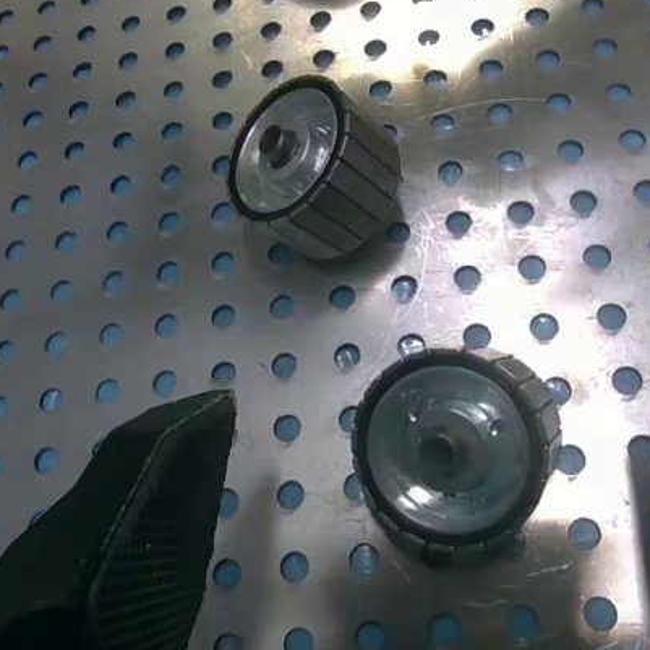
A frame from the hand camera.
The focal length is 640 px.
Width of the small silver ridged metal roller at <313, 169> please.
A. 8 cm
B. 15 cm
C. 4 cm
D. 30 cm
C
